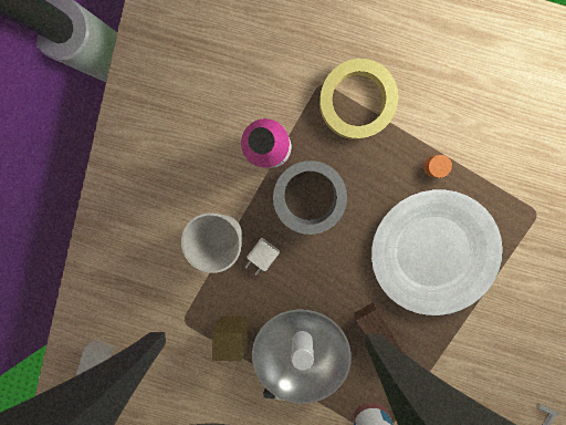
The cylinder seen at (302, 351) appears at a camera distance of 21 inches.
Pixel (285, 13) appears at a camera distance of 21 inches.
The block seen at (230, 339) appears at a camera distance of 21 inches.
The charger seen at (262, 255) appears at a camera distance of 22 inches.
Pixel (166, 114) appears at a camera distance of 22 inches.
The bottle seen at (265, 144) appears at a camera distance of 16 inches.
